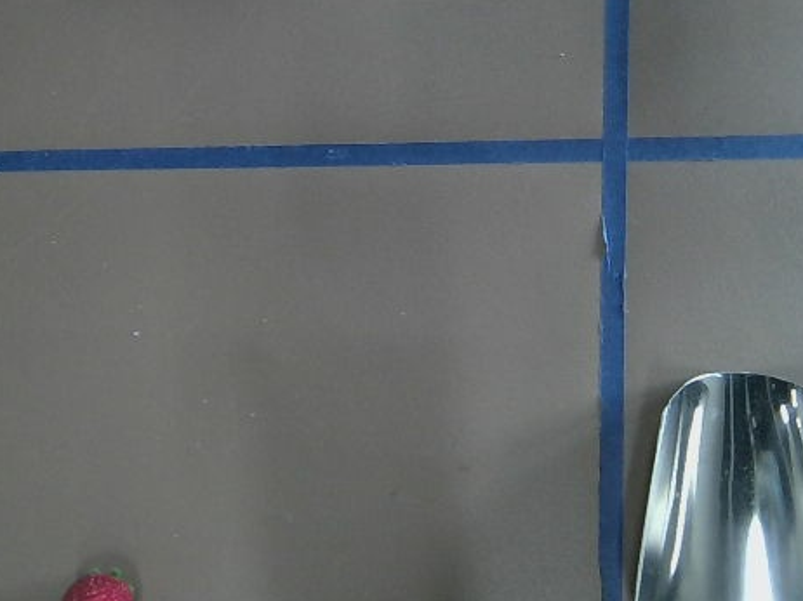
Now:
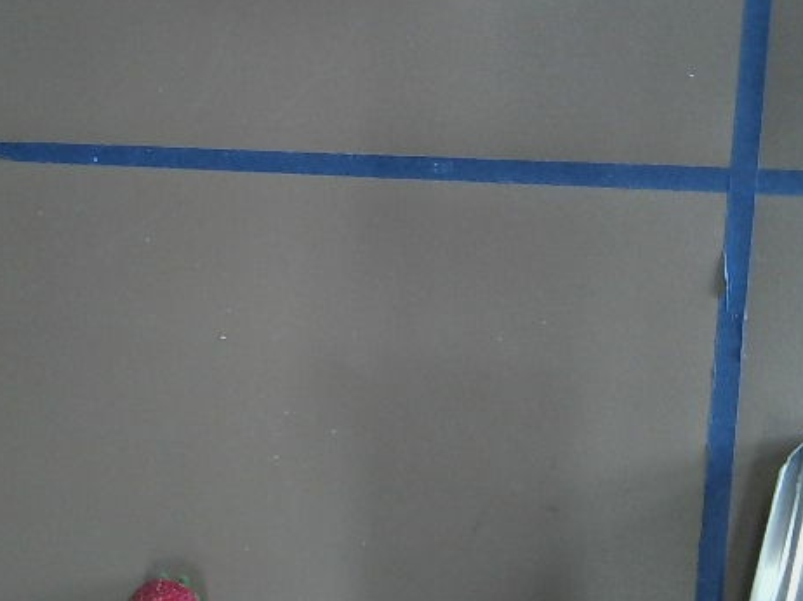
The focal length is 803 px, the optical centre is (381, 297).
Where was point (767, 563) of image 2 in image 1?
[656, 499]
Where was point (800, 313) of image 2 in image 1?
[673, 268]
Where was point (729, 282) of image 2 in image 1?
[608, 244]
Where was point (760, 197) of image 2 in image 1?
[631, 164]
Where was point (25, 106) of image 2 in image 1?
out of view
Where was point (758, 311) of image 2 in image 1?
[636, 270]
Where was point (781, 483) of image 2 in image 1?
[664, 426]
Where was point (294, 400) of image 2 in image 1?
[212, 388]
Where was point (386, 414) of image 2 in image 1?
[302, 394]
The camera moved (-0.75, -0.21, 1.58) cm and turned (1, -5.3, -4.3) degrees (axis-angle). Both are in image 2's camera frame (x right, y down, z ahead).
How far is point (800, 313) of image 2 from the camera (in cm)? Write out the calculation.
In image 1: (673, 268)
Lens distortion: small
Corrected for the turn = (673, 268) rotated by (-1, 5.3, 4.3) degrees = (761, 307)
Disparity in x = 761 - 800 = -39 px
Pixels from centre = 761 - 381 = 380 px
Depth = (focal length * move right - pixels from centre * move ahead) / disparity = (803 * (-0.75) - 380 * 1.58) / (-39) = (-602.25 - 600.4) / (-39) = -1202.65 / (-39) = 30.8 cm
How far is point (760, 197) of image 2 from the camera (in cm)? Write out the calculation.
In image 1: (631, 164)
Lens distortion: small
Corrected for the turn = (631, 164) rotated by (-1, 5.3, 4.3) degrees = (724, 197)
Disparity in x = 724 - 760 = -36 px
Pixels from centre = 724 - 381 = 343 px
Depth = (focal length * move right - pixels from centre * move ahead) / disparity = (803 * (-0.75) - 343 * 1.58) / (-36) = (-602.25 - 541.94) / (-36) = -1144.19 / (-36) = 31.8 cm
